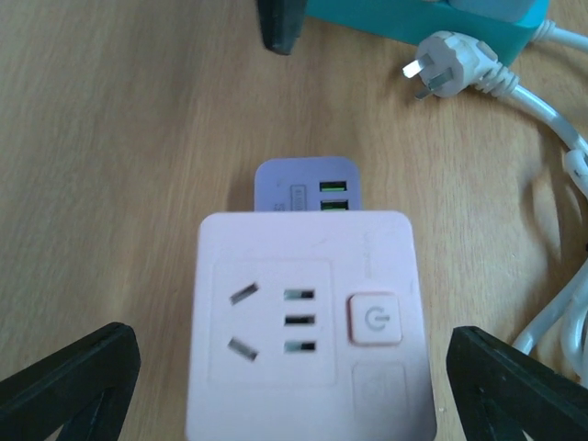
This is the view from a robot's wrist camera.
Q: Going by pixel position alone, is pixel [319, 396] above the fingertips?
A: Nope
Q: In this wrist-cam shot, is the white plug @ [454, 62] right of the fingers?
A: Yep
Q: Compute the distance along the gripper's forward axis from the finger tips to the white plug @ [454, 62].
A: 13.4 centimeters
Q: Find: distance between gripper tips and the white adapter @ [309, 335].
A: 0.9 centimeters
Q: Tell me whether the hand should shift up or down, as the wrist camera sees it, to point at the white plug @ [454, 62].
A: Up
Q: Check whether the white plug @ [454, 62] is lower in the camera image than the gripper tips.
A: Nope
